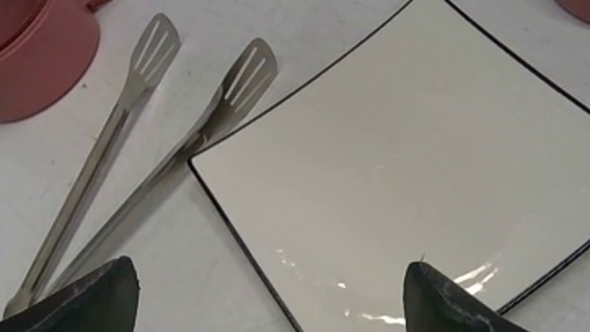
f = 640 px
Width-wise, the white square plate comes in at 21.2 centimetres.
From the viewpoint of this photo, the handle at (93, 0) is 61.5 centimetres away.
